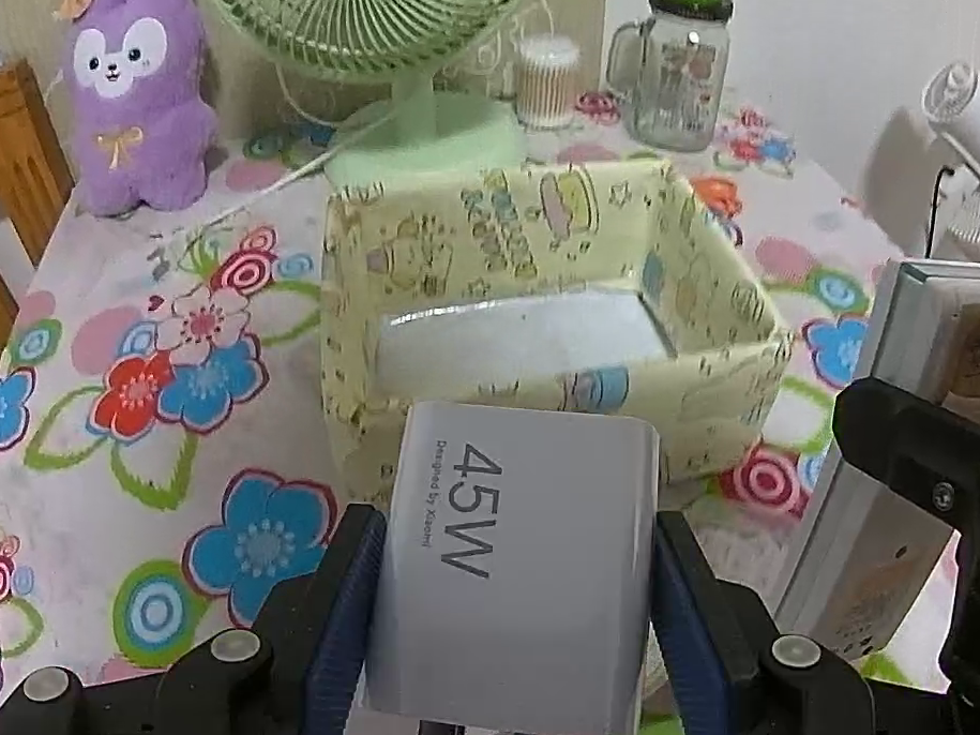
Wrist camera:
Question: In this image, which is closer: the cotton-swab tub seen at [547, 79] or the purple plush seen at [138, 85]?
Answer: The purple plush

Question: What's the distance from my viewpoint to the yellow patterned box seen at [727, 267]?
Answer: 309 millimeters

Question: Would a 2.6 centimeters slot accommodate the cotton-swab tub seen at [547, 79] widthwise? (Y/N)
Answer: N

